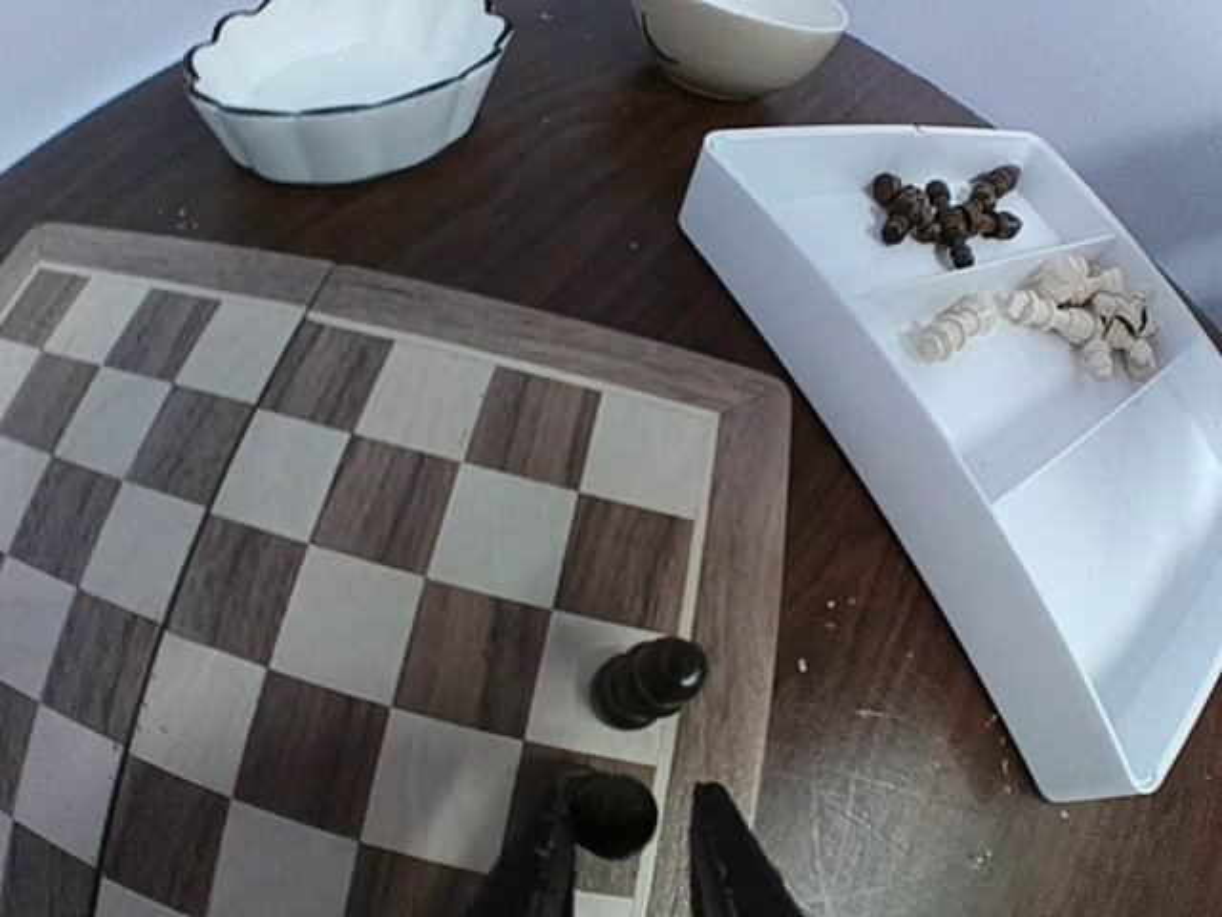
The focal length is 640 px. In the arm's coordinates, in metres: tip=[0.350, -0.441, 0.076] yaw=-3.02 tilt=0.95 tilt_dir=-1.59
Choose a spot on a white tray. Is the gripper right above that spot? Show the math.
White tray: pixel (1051, 495)
Where the gripper would land: (635, 811)
Gap right in the picture ≈ 0.183 m
Gap up in the picture ≈ 0.104 m
Picture right, in the arm's axes = (cos(yaw), sin(yaw)) = (cos(-3.02), sin(-3.02)) = (-0.993, -0.121)
Picture up, in the arm's axes = (-sin(yaw), cos(yaw)) = (0.121, -0.993)
Move = gap right · picture right + gap up · picture up = 0.183 · (-0.993, -0.121) + 0.104 · (0.121, -0.993) = (-0.169, -0.125) m
New position = tip + move = (0.350, -0.441) + (-0.169, -0.125) = (0.181, -0.566) m
Distance to move = √((-0.169)² + (-0.125)²) = 0.210 m
Lined up (within 0.02 m)? 0.210 ≥ 0.02, so no
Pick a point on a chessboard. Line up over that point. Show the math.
Chessboard: pixel (340, 520)
Where the gripper would land: (635, 811)
Gap right in the picture ≈ -0.064 m
Gap up in the picture ≈ 0.060 m
Picture right, in the arm's axes = (cos(yaw), sin(yaw)) = (cos(-3.02), sin(-3.02)) = (-0.993, -0.121)
Picture up, in the arm's axes = (-sin(yaw), cos(yaw)) = (0.121, -0.993)
Move = gap right · picture right + gap up · picture up = -0.064 · (-0.993, -0.121) + 0.060 · (0.121, -0.993) = (0.071, -0.052) m
New position = tip + move = (0.350, -0.441) + (0.071, -0.052) = (0.421, -0.493) m
Distance to move = √(0.071² + (-0.052)²) = 0.088 m
Lined up before moving (within 0.02 m)? 0.088 ≥ 0.02, so no
